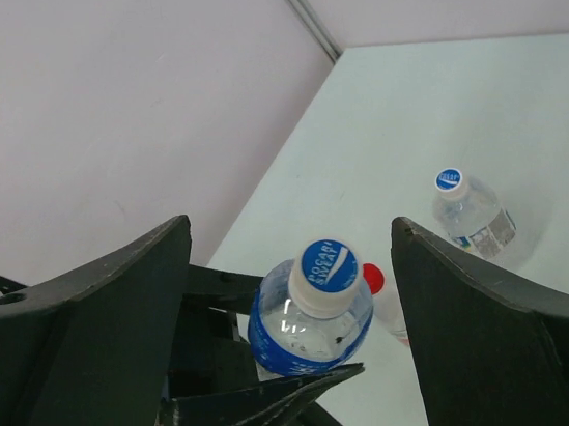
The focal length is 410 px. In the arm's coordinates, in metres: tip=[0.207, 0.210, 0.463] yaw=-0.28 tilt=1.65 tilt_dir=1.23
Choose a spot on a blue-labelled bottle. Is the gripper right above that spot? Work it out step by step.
Blue-labelled bottle: at (312, 311)
Spot straight below the gripper: (352, 279)
Error right in the picture ≈ -0.023 m
Error up in the picture ≈ -0.006 m
Picture right, in the arm's axes = (cos(yaw), sin(yaw)) = (cos(-0.28), sin(-0.28)) = (0.961, -0.276)
Picture up, in the arm's axes = (-sin(yaw), cos(yaw)) = (0.276, 0.961)
Move = error right × picture right + error up × picture up = -0.023 × (0.961, -0.276) + (-0.006) × (0.276, 0.961) = (-0.024, 0.001) m
New position = tip + move = (0.207, 0.210) + (-0.024, 0.001) = (0.183, 0.211) m
Length of the move = √((-0.024)² + 0.001²) = 0.024 m
Lined up (within 0.02 m)? 0.024 ≥ 0.02, so no
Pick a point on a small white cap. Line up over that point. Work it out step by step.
Small white cap: at (325, 275)
Spot straight below the gripper: (352, 279)
Error right in the picture ≈ -0.009 m
Error up in the picture ≈ 0.004 m
Picture right, in the arm's axes = (cos(yaw), sin(yaw)) = (cos(-0.28), sin(-0.28)) = (0.961, -0.276)
Picture up, in the arm's axes = (-sin(yaw), cos(yaw)) = (0.276, 0.961)
Move = error right × picture right + error up × picture up = -0.009 × (0.961, -0.276) + 0.004 × (0.276, 0.961) = (-0.008, 0.006) m
New position = tip + move = (0.207, 0.210) + (-0.008, 0.006) = (0.199, 0.216) m
Length of the move = √((-0.008)² + 0.006²) = 0.010 m
Lined up before the move (within 0.02 m)? 0.010 < 0.02, so yes
